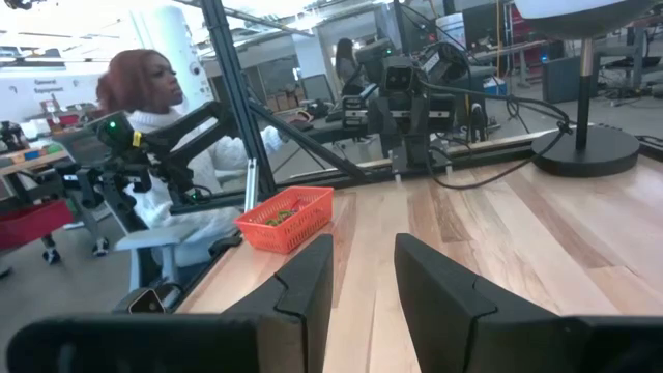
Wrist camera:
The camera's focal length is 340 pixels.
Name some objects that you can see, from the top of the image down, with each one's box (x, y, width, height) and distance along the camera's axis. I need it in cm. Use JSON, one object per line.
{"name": "black round lamp base", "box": [531, 126, 109, 51], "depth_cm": 53.8}
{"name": "orange plastic basket", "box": [235, 187, 99, 67], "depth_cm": 56.4}
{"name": "red plastic bin", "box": [0, 200, 74, 50], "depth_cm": 259.1}

